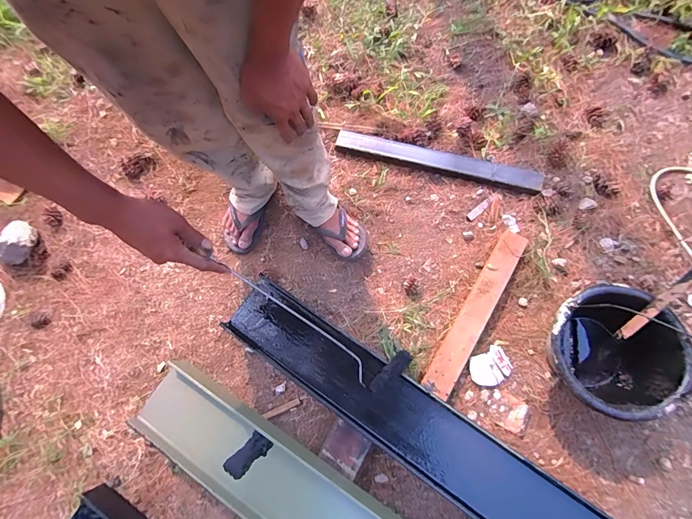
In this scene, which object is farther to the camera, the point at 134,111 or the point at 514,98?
the point at 514,98

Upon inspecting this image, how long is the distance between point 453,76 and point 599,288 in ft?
2.467

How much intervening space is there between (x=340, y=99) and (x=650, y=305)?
94.5cm

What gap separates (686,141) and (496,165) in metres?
0.567

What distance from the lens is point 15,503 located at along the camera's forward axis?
82.6cm

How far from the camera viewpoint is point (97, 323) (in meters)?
0.938

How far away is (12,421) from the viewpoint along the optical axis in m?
0.876

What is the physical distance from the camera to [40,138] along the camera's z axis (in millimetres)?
373

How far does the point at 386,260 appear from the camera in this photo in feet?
3.090

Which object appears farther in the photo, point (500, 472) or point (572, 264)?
point (572, 264)

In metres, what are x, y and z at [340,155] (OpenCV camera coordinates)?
(-0.015, -0.307, 1.025)

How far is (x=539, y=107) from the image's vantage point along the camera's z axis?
3.334ft

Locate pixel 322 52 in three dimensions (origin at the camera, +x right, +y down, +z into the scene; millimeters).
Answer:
(-78, -677, 1131)

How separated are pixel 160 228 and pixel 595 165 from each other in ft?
3.497

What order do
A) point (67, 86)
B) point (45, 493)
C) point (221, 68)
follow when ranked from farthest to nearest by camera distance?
point (67, 86)
point (45, 493)
point (221, 68)

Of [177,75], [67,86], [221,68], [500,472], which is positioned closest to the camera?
[221,68]

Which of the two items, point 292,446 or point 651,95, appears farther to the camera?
point 651,95

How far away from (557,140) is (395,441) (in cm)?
89.9

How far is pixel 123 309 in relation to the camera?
3.110 ft

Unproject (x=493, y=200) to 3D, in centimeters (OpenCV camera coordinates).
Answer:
(40.1, -16.0, 94.0)

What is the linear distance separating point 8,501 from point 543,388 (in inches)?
51.22

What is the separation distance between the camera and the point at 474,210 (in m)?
0.948

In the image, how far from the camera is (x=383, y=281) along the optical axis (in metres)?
0.927
